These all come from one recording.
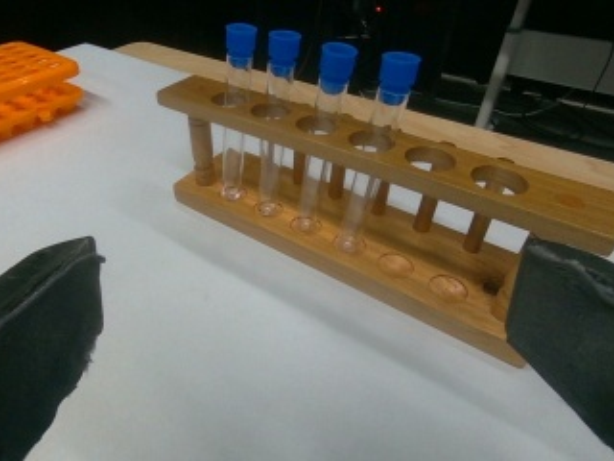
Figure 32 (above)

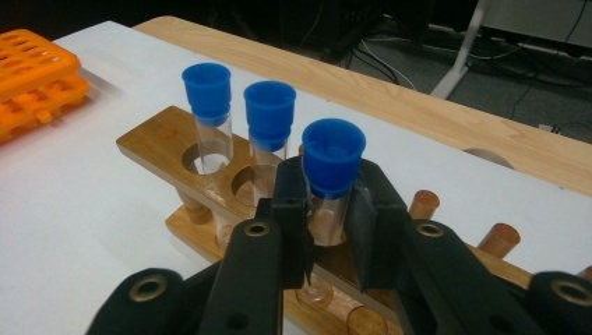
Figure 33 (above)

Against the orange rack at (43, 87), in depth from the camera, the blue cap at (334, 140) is closer.
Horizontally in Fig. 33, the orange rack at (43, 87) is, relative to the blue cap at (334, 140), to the left.
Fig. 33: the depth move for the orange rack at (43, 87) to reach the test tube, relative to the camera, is closer
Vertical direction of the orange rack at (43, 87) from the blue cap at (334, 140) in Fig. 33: up
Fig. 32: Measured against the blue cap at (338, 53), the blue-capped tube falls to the left in the image.
